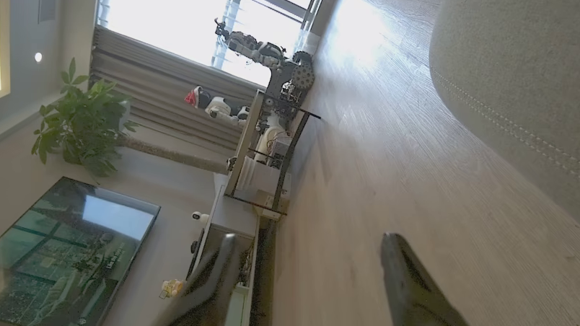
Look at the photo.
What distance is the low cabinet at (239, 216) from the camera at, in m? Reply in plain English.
From the lens, the low cabinet at (239, 216) is about 2.520 meters away.
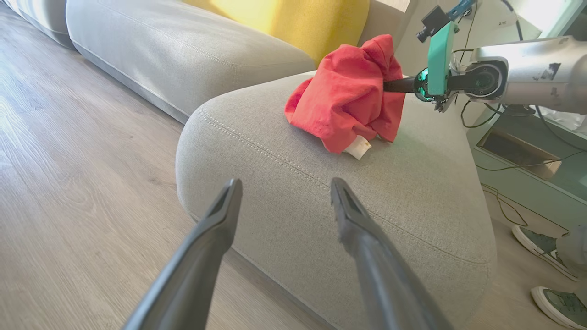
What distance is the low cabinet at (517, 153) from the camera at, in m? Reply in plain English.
From the lens, the low cabinet at (517, 153) is about 1.078 meters away.
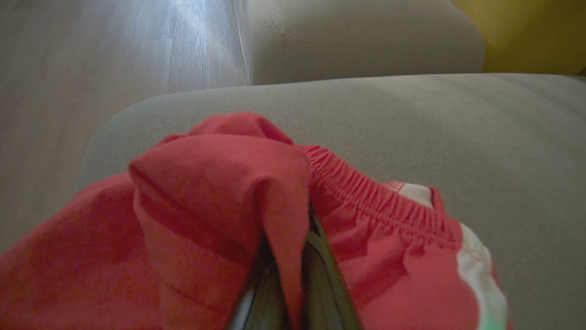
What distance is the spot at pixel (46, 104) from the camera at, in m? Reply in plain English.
From the lens, the spot at pixel (46, 104) is about 0.757 meters away.
